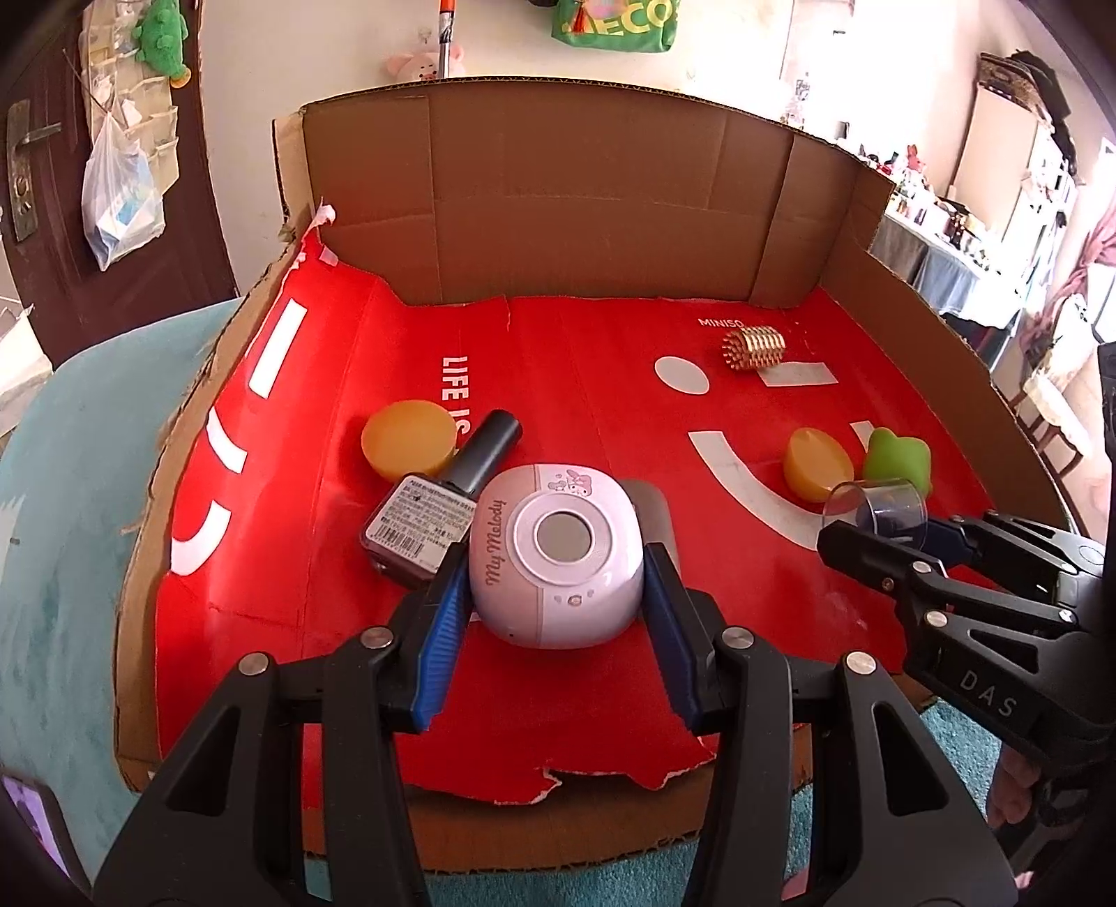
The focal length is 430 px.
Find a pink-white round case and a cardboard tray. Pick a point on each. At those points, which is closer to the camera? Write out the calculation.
Pink-white round case: at (556, 543), depth ≈ 10.3 cm
Cardboard tray: at (466, 190), depth ≈ 20.0 cm
Depths: 10.3 < 20.0
Answer: pink-white round case
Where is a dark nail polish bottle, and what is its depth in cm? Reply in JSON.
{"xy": [424, 515], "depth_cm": 13.1}
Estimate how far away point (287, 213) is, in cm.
15.6
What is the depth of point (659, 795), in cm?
7.8
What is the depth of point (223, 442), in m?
0.115
